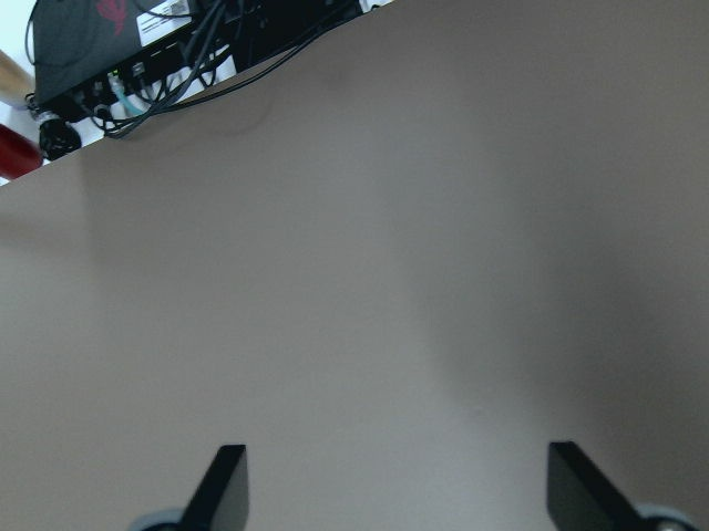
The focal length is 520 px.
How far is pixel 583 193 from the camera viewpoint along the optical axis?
1.493 ft

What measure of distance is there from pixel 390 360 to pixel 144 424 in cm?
24.3

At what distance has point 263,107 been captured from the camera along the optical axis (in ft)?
1.834

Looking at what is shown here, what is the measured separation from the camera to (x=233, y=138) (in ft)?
1.817

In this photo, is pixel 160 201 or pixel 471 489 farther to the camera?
pixel 160 201

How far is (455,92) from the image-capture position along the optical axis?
52.0 centimetres

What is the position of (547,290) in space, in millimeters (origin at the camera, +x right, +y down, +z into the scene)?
(162, 19, 434)

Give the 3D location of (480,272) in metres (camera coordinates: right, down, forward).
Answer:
(0.111, 0.004, 0.455)

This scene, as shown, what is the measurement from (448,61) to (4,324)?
55.2 centimetres

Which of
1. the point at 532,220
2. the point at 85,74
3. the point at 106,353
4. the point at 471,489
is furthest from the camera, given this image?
the point at 85,74

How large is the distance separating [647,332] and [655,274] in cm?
4.8

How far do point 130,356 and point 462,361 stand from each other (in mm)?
322

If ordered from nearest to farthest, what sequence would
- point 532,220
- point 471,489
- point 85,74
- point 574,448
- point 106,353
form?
point 574,448 → point 471,489 → point 532,220 → point 106,353 → point 85,74

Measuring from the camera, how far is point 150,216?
550mm

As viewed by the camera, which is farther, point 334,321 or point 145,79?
point 145,79

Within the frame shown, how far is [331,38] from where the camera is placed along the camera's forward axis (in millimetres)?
569

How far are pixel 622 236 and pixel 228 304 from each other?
0.359 metres

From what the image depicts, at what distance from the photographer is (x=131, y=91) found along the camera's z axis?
2.040 ft

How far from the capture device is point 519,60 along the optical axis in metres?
0.513

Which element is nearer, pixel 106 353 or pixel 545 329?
pixel 545 329

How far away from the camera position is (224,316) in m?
0.498

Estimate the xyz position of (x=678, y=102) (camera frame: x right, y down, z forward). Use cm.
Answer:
(28.8, -14.8, 45.6)

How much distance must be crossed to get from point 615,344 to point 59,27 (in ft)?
2.389
